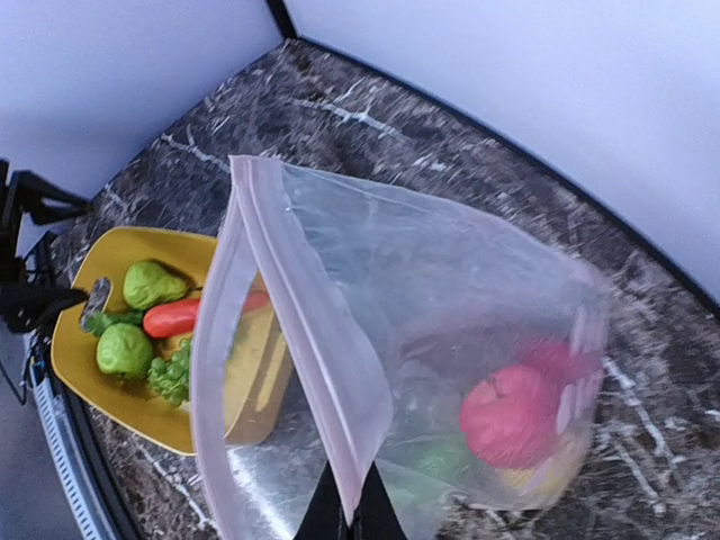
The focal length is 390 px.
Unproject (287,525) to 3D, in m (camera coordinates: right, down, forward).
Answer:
(-0.067, 0.272, 0.347)

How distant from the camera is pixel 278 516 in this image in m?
0.354

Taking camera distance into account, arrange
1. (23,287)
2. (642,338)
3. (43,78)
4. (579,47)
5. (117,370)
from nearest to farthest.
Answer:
(23,287)
(579,47)
(642,338)
(117,370)
(43,78)

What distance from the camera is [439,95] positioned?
0.563m

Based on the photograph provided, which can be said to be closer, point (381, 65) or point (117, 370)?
point (117, 370)

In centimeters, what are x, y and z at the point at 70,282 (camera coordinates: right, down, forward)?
(-52.6, 2.3, 59.5)

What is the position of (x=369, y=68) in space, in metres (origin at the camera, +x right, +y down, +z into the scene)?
(0.035, -0.363, 0.626)

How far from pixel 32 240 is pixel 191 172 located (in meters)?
0.477

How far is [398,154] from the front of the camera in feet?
1.706

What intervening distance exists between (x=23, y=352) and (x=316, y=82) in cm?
77.2

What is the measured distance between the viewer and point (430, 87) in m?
0.568

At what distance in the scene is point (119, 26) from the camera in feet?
1.761

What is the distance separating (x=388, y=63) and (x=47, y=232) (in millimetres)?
812

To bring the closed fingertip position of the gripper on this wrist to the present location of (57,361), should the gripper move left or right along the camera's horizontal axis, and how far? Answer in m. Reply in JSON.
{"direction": "left", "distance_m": 0.358}

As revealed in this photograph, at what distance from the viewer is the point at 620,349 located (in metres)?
0.340

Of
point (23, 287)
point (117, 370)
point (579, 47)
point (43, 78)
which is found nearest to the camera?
point (23, 287)

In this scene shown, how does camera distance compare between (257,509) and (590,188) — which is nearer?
(257,509)

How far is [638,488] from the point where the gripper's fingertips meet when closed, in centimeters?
38.4

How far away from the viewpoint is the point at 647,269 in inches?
14.34

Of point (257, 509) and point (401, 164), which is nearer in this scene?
point (257, 509)

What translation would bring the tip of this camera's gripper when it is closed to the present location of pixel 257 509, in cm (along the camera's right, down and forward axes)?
(-10.2, 20.8, 26.4)

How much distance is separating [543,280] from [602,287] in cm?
7.5

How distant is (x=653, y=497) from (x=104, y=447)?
2.246ft

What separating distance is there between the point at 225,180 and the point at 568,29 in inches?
20.54

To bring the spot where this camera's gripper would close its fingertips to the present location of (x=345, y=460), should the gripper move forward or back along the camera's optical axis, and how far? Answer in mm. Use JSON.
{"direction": "back", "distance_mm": 17}

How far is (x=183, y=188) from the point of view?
606 millimetres

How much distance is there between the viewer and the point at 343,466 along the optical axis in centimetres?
7.8
